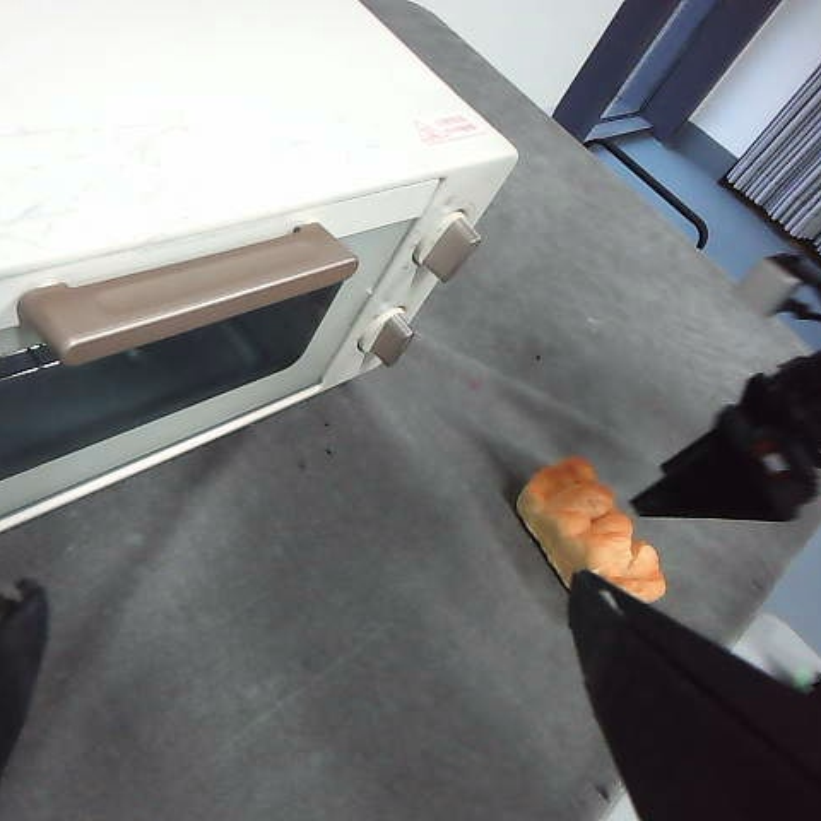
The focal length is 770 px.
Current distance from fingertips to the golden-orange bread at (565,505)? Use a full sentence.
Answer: The Euclidean distance from the gripper fingertips to the golden-orange bread at (565,505) is 0.409m.
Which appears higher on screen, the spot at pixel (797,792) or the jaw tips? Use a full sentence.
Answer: In the photo, the jaw tips appear higher than the spot at pixel (797,792).
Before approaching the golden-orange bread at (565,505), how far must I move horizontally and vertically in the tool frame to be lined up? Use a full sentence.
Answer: Aligning the claw with the golden-orange bread at (565,505) in the end effector's frame takes 0.162m to the right and 0.160m down.
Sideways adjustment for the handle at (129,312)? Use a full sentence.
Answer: Relative to the jaws, the side-to-side position of the handle at (129,312) is 0.060m to the left.
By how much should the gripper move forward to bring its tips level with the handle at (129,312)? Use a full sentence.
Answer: The forward distance from the fingertips along the gripper's pointing direction to the handle at (129,312) is 0.143m.
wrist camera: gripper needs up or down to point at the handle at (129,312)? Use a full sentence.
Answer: In image space, the end effector points at the handle at (129,312) after moving up.
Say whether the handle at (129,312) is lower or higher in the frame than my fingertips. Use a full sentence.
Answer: The handle at (129,312) is higher in the frame.
